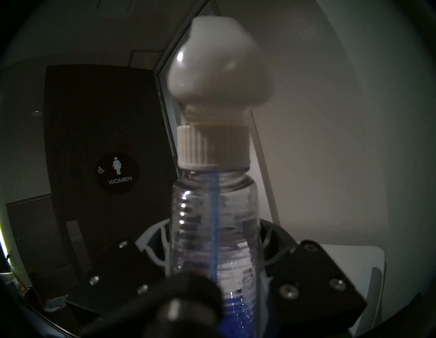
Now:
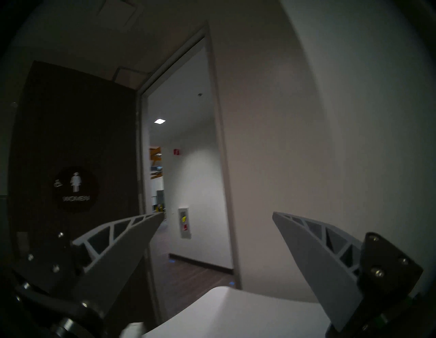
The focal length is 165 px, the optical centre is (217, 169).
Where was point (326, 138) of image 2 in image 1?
[352, 75]
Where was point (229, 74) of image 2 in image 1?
[242, 29]
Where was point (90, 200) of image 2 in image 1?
[133, 179]
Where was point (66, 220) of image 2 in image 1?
[114, 201]
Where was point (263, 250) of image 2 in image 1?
[301, 199]
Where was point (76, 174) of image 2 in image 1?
[116, 158]
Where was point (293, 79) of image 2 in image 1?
[308, 22]
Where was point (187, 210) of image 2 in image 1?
hidden
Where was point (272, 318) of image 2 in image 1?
hidden
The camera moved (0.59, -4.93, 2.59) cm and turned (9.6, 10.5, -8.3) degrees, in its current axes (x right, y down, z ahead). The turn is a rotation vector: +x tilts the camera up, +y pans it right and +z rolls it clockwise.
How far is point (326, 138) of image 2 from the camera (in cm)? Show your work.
In image 1: (352, 75)
Lens distortion: too large to triangulate
Depth ≈ 47.6 cm
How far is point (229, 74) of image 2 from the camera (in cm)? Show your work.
In image 1: (242, 29)
Lens distortion: too large to triangulate
Depth ≈ 74.2 cm
